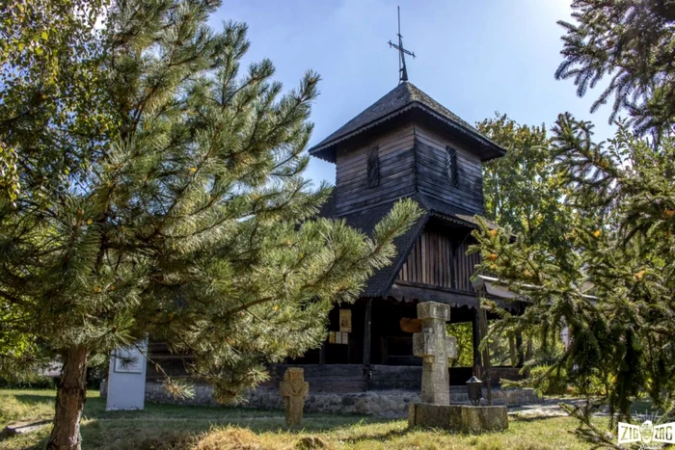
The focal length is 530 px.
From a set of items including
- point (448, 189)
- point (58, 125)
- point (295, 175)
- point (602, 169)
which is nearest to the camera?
point (602, 169)

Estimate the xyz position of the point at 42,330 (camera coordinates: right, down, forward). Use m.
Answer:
(-2.26, 0.81, 4.04)

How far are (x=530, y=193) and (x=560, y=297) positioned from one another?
23788 mm

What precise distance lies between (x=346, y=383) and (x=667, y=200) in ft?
33.3

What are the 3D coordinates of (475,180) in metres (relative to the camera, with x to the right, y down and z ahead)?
(4.44, -1.42, 16.94)

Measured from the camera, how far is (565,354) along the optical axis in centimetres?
344

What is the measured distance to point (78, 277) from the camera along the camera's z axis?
11.5ft

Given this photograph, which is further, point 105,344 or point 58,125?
point 58,125

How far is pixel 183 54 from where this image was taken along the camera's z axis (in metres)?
5.58

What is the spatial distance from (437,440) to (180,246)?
405cm

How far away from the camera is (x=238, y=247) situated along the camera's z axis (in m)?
5.41

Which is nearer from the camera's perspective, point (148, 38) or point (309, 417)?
point (148, 38)

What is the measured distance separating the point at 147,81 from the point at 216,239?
189cm

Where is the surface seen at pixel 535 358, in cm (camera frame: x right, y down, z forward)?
(137, 93, 365)

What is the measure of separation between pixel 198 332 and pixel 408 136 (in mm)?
11218

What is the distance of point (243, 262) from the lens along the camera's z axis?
5.33 m

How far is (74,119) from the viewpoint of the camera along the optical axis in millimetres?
5109

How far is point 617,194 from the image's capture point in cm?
490

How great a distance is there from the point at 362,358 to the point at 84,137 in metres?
12.2

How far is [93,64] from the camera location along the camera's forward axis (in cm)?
519

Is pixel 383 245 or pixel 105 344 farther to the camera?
pixel 383 245

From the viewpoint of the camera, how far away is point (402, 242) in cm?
1293

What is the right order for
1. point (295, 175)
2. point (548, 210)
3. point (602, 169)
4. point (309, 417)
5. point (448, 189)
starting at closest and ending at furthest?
point (602, 169) → point (295, 175) → point (309, 417) → point (448, 189) → point (548, 210)
